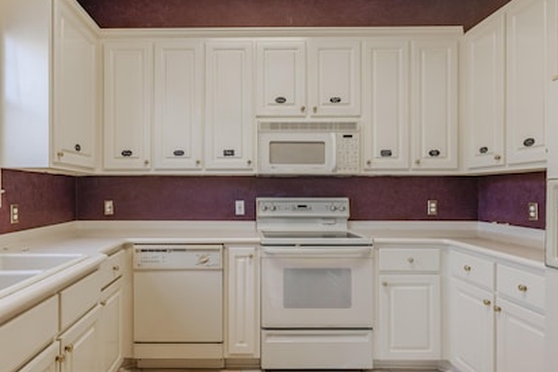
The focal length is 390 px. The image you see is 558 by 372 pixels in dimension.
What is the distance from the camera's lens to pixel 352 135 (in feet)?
9.72

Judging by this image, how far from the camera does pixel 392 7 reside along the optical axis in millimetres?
3312

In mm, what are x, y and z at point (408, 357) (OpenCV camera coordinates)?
(854, 1160, 2724)

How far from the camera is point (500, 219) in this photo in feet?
10.0

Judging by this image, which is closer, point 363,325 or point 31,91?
point 31,91

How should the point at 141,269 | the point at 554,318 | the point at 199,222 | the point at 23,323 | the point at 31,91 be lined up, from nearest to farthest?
the point at 23,323 → the point at 554,318 → the point at 31,91 → the point at 141,269 → the point at 199,222

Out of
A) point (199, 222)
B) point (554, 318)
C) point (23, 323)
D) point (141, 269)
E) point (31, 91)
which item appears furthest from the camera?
point (199, 222)

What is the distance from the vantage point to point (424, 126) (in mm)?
3046

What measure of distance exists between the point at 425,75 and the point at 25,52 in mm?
2648

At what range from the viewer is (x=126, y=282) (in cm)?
250

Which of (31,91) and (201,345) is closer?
(31,91)

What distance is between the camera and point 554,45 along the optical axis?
219 centimetres

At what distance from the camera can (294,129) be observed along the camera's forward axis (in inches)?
115

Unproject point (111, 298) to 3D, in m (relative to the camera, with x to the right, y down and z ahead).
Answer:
(-1.01, 0.68, 2.25)

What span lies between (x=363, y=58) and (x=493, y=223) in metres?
1.57

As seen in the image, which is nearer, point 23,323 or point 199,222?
point 23,323

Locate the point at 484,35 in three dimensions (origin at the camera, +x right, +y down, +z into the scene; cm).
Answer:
(134, -100, 281)

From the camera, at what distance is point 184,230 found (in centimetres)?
310

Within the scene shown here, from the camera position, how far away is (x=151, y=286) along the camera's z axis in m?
2.55

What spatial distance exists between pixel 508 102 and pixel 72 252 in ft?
8.76

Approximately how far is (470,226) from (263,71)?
207 centimetres

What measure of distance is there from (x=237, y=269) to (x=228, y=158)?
82cm

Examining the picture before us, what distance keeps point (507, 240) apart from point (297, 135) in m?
1.63
